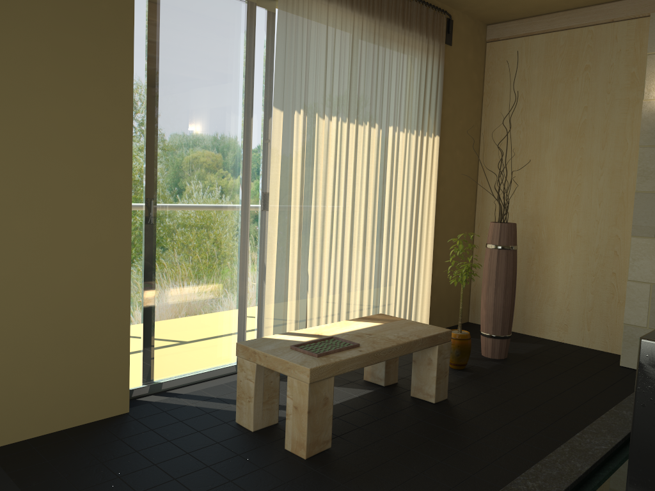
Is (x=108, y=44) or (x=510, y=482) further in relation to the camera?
(x=108, y=44)

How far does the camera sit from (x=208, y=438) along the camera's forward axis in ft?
8.53

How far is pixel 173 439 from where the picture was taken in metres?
2.57

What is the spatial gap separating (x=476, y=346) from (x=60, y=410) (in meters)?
2.97

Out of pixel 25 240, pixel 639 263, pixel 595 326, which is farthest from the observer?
pixel 595 326

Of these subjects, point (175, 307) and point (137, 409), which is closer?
point (137, 409)

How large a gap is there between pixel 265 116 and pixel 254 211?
0.60m

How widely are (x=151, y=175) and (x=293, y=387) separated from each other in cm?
137

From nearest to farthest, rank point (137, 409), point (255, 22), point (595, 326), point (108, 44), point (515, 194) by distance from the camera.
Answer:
point (108, 44), point (137, 409), point (255, 22), point (595, 326), point (515, 194)

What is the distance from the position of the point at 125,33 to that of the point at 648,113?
3.33m

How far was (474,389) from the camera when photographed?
3399 mm

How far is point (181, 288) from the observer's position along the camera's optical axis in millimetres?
3203

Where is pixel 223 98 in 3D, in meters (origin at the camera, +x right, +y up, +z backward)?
(-0.60, 0.80, -3.29)

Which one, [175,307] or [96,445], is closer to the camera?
[96,445]

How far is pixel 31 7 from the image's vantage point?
2.37m

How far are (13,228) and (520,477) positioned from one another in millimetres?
2296

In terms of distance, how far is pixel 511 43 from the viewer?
15.9 ft

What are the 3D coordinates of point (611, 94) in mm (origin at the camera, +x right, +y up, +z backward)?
(2152, 1080, -4293)

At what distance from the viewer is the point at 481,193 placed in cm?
507

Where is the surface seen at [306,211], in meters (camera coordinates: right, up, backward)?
(-0.13, 0.16, -3.57)

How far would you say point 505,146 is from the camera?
4.90 metres

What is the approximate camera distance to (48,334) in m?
2.54

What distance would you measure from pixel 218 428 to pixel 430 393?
1.18 meters
